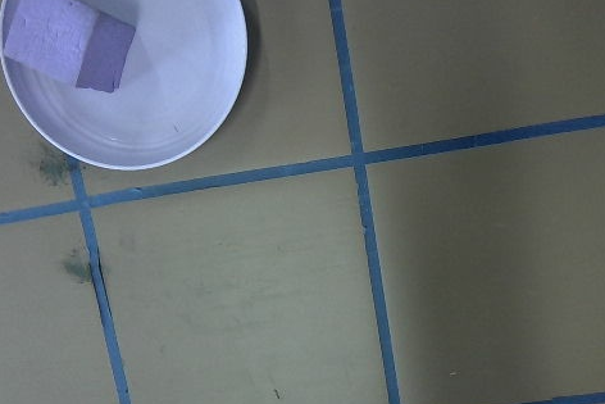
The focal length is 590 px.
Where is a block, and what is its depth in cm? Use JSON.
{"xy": [60, 36], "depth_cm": 42.7}
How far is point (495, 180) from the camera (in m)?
0.496
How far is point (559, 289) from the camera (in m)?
0.508
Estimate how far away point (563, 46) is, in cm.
47.9
